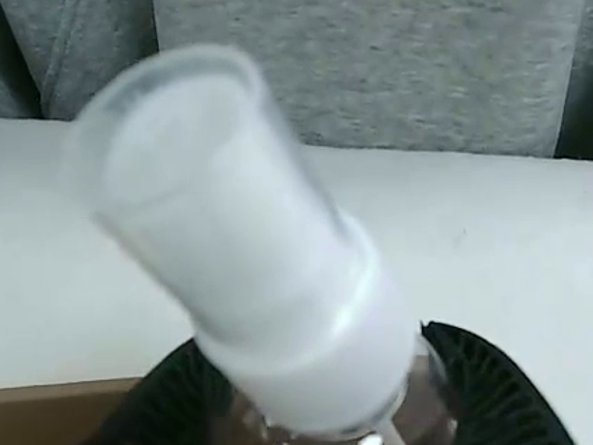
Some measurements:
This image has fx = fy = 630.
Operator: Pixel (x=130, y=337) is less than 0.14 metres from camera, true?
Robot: No
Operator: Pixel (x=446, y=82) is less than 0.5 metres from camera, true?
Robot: Yes
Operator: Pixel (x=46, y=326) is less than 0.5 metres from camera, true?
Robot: Yes
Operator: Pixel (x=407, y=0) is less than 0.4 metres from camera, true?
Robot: Yes
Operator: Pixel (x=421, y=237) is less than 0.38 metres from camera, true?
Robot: Yes
